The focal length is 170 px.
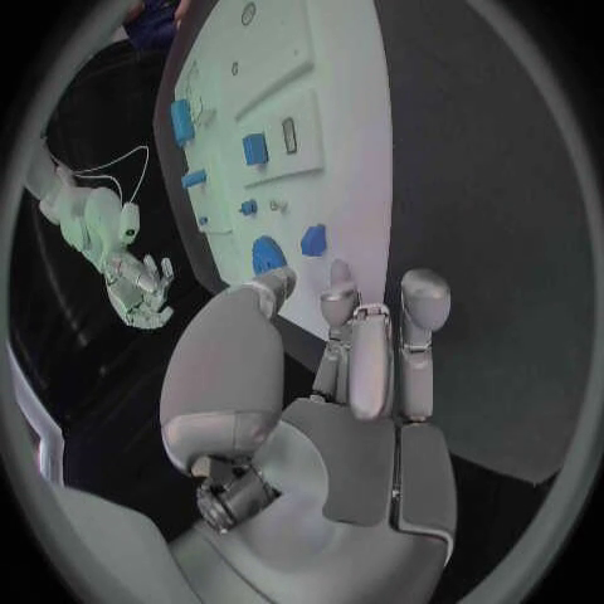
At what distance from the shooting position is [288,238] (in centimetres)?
18.8

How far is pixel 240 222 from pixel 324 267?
0.146 m

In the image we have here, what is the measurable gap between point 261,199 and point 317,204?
8.0 cm

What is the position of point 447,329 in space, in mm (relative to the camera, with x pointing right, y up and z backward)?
(122, -18, -117)

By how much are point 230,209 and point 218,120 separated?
4.26 inches

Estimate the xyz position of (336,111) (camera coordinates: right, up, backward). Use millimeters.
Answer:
(23, 108, -92)

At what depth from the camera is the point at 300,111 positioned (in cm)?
10.2

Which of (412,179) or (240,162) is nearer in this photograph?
(412,179)

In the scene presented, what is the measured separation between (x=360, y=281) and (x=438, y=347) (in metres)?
0.091

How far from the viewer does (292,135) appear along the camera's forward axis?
4.55 inches

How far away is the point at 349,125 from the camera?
93 millimetres

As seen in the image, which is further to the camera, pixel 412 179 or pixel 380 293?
pixel 380 293

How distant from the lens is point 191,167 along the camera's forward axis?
0.260m

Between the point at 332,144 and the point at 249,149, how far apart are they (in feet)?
0.240

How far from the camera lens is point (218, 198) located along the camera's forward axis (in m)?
0.237

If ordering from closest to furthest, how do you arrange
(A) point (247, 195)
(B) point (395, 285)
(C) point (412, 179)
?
(C) point (412, 179) < (B) point (395, 285) < (A) point (247, 195)

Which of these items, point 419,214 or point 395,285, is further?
point 395,285

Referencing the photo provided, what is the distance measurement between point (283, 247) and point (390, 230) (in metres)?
0.124

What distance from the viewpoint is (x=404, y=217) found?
0.104m

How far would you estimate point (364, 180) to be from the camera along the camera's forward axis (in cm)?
10.9

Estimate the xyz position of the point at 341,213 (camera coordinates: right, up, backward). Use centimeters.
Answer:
(3.0, 5.9, -13.3)

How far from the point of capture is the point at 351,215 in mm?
129

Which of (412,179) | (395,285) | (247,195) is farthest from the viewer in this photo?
(247,195)
